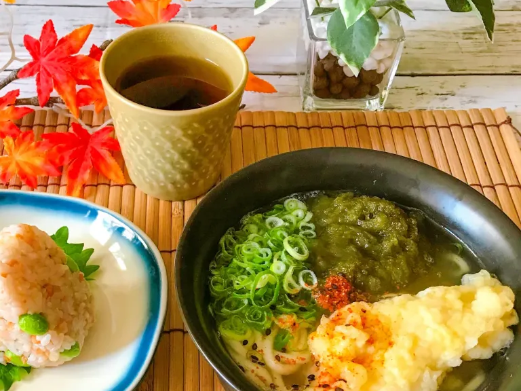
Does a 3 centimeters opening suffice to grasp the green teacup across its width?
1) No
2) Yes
1
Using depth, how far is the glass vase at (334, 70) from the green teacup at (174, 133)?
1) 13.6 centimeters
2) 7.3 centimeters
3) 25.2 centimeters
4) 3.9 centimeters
1
